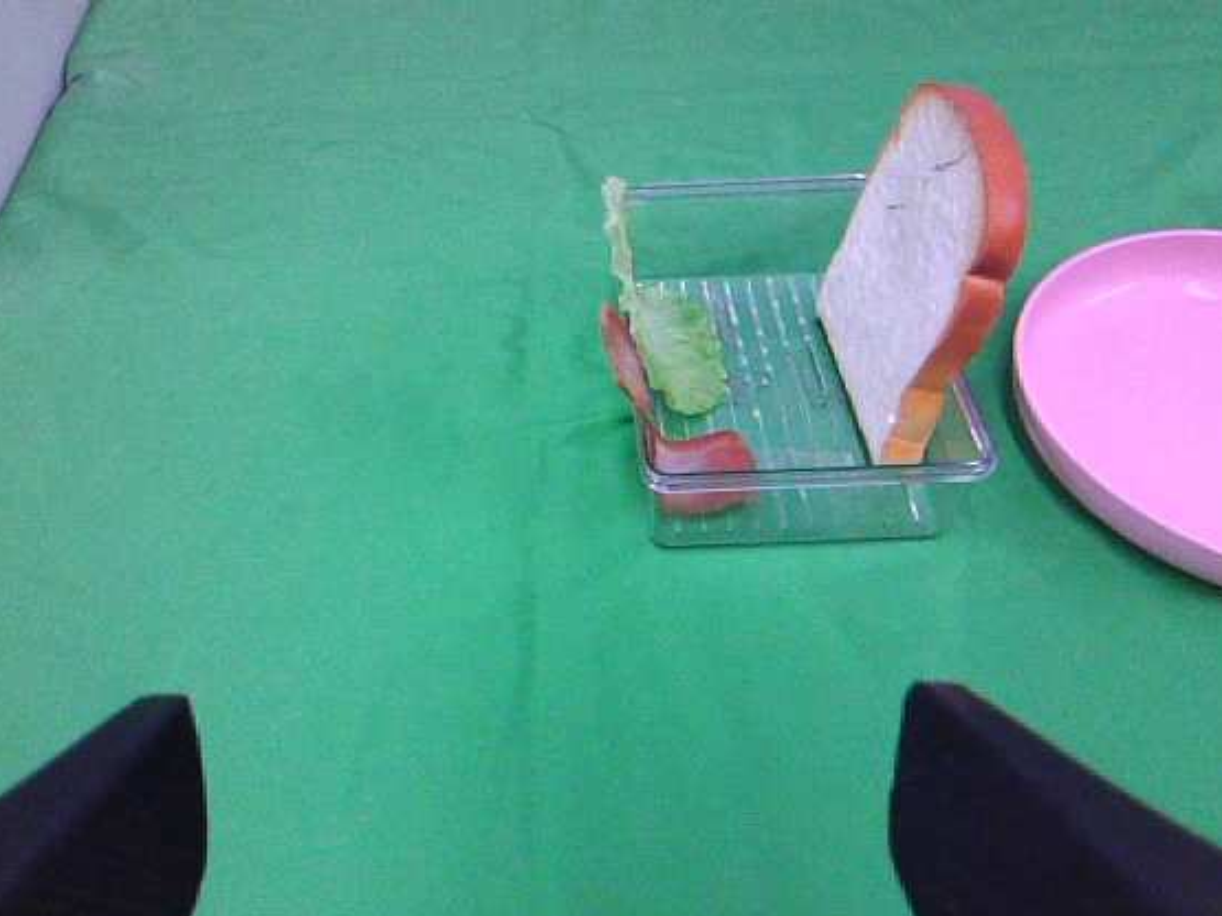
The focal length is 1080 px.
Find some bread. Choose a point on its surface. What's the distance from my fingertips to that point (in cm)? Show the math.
Where the fingertips would meet: at (543, 765), depth: about 12.1 cm
Bread: at (923, 265), depth: about 42.5 cm
Ahead = object depth - fingertip depth = 42.5 - 12.1 = 30.4 cm
Right of the fingertips: about 14.8 cm
Down from the fingertips: about -11.5 cm
Straight-line distance = sqrt(ahead^2 + right^2 + down^2) = sqrt(30.4^2 + 14.8^2 + (-11.5)^2) = 35.7 cm
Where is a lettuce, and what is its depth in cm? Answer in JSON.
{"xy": [672, 329], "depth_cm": 52.3}
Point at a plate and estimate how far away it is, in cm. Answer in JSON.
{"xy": [1132, 342], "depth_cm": 50.8}
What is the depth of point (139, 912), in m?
0.103
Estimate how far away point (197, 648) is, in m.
0.414
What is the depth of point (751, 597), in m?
0.426
